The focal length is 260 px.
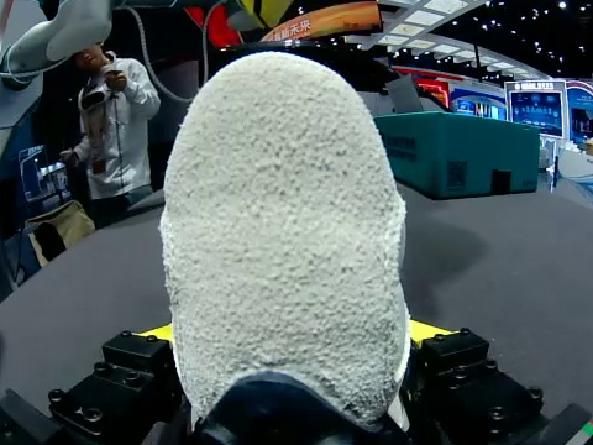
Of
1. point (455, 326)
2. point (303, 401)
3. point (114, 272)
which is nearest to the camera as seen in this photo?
point (303, 401)

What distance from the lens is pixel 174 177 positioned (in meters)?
0.066

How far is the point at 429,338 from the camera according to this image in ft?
0.249

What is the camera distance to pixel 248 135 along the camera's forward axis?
6.3 centimetres

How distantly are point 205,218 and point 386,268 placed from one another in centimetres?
4.7

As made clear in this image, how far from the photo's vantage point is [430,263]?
0.208 meters

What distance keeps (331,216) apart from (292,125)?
2.5 cm

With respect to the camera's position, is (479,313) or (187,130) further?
(479,313)

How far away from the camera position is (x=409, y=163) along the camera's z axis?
1.525 ft

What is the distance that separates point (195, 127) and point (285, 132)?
2.5cm

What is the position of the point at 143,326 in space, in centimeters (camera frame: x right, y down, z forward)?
(-11.0, 7.5, 15.5)

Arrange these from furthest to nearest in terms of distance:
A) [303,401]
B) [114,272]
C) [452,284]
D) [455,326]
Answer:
[114,272] > [452,284] > [455,326] > [303,401]

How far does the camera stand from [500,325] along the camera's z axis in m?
0.121

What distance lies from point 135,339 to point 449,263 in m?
0.232

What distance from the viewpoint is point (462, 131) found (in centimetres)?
33.8

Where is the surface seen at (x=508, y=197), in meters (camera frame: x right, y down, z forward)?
(0.388, -0.048, 0.364)

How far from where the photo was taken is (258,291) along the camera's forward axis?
0.188 ft

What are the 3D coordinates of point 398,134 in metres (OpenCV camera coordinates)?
(0.209, -0.182, 0.490)

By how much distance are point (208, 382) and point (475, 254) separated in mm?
251

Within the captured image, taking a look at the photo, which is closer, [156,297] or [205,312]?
[205,312]

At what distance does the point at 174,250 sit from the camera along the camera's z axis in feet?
0.211

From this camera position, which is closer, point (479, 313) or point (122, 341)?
point (122, 341)
